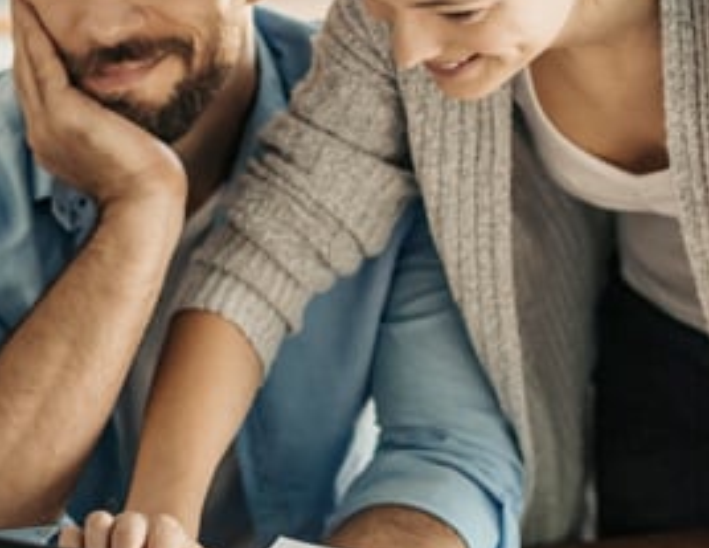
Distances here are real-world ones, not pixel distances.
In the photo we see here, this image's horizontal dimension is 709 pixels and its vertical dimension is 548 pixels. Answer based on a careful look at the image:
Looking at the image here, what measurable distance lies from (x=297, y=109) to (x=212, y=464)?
1.00ft

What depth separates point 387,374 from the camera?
6.21 ft

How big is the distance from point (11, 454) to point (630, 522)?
685 mm

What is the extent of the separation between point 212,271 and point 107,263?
8cm

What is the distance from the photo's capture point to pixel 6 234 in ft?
6.10

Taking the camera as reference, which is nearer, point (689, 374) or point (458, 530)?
point (458, 530)

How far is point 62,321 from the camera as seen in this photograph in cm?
173

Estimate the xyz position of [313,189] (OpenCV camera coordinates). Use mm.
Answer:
(-32, -65, 1789)

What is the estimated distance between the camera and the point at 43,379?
1.71 metres

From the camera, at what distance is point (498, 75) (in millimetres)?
1593

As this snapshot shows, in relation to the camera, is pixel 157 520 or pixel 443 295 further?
pixel 443 295

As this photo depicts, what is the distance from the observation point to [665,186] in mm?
1810

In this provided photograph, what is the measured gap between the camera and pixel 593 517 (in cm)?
229

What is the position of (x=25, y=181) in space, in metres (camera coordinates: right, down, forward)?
(-0.27, -0.07, 1.87)

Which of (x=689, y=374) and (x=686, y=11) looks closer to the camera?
(x=686, y=11)

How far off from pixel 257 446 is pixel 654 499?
414 millimetres

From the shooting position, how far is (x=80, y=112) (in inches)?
71.1

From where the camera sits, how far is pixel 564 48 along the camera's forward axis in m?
1.80

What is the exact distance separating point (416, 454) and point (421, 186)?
206 mm

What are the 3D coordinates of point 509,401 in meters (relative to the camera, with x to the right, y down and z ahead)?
(0.12, 0.10, 1.85)

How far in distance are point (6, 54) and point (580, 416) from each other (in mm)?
1673
